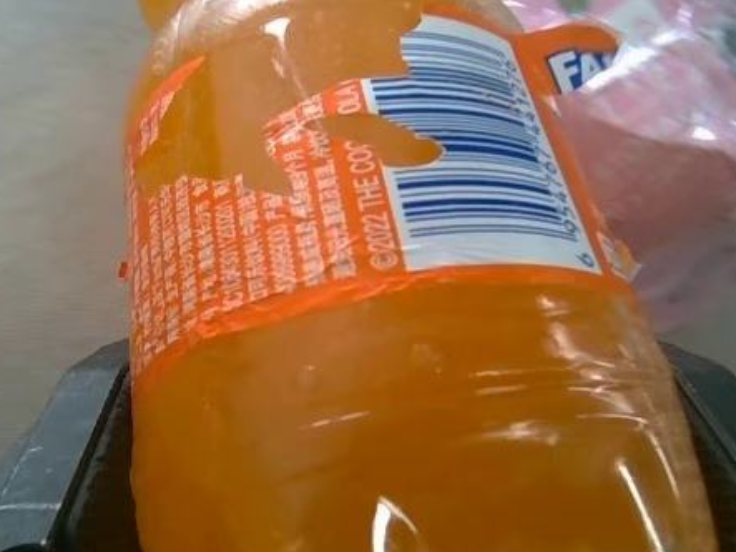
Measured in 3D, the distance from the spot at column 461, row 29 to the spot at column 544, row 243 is 2.9 centimeters.
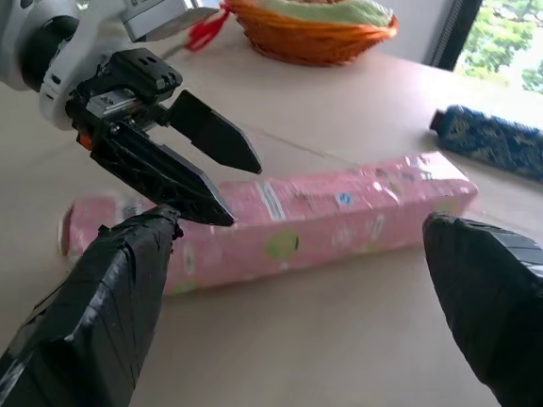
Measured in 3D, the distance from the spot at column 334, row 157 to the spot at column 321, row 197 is 13.6 centimeters.
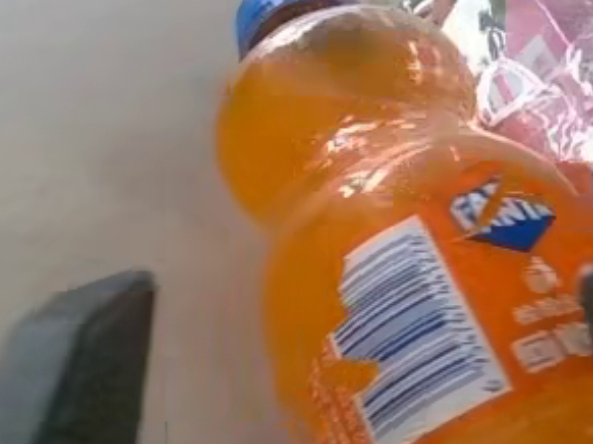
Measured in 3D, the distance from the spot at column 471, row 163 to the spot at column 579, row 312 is 3.2 centimeters.
